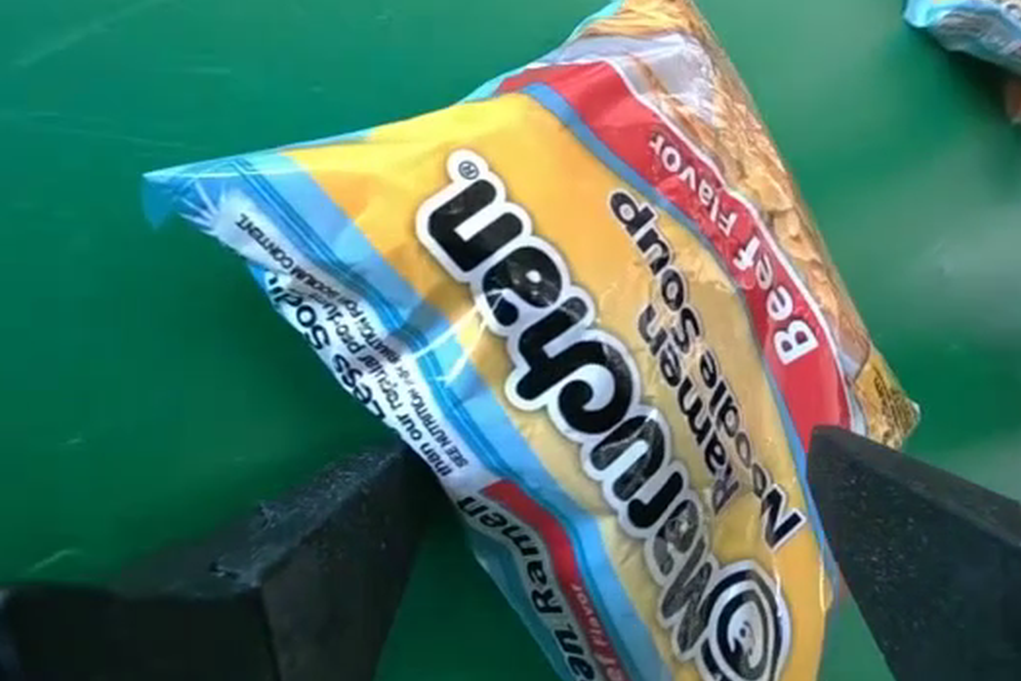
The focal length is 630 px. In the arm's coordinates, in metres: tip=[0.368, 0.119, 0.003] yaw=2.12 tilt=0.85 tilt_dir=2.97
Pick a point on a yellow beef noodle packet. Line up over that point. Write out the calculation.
Yellow beef noodle packet: at (578, 356)
Where the gripper would land: (622, 451)
Offset right in the picture ≈ -0.023 m
Offset up in the picture ≈ 0.010 m
Picture right, in the arm's axes = (cos(yaw), sin(yaw)) = (cos(2.12), sin(2.12)) = (-0.522, 0.853)
Picture up, in the arm's axes = (-sin(yaw), cos(yaw)) = (-0.853, -0.522)
Move = offset right × picture right + offset up × picture up = -0.023 × (-0.522, 0.853) + 0.010 × (-0.853, -0.522) = (0.003, -0.025) m
New position = tip + move = (0.368, 0.119) + (0.003, -0.025) = (0.371, 0.094) m
Distance to move = √(0.003² + (-0.025)²) = 0.025 m
Lined up before moving (within 0.02 m)? 0.025 ≥ 0.02, so no
